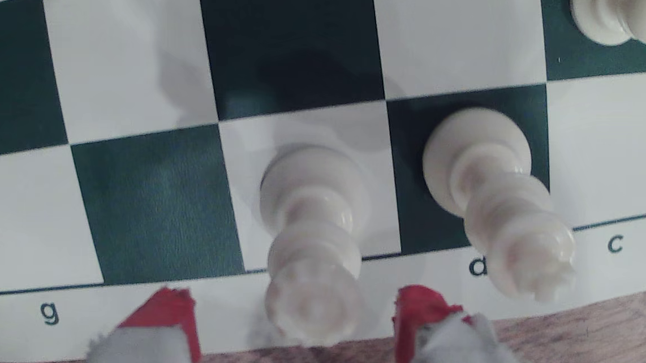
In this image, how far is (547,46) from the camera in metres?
0.143

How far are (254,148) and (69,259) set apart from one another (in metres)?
0.055

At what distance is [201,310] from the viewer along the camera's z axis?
0.164 m

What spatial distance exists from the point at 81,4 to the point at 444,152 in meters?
0.085

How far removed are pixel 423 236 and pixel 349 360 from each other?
0.125 ft

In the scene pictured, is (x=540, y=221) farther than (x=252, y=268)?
No

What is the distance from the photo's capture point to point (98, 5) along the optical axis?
5.53 inches

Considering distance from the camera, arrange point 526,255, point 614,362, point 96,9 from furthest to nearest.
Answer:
point 614,362 → point 96,9 → point 526,255

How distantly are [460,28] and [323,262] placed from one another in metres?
0.064

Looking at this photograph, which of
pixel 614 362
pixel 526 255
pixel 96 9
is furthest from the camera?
pixel 614 362

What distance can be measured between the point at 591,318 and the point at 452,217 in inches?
1.97

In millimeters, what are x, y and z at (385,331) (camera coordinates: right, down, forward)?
(15, 36, 165)

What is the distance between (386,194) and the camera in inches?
6.08

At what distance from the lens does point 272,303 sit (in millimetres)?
107

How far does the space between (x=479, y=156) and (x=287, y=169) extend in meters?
0.040

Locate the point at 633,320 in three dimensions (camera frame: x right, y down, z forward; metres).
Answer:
(0.083, 0.038, 0.168)

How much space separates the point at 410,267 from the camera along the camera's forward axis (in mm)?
160

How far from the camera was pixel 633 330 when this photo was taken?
0.169m

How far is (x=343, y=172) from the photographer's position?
0.490ft

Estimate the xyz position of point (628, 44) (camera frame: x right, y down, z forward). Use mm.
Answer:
(69, -31, 143)

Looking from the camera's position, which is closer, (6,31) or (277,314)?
(277,314)

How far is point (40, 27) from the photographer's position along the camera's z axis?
142 millimetres

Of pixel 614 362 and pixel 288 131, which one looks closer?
pixel 288 131
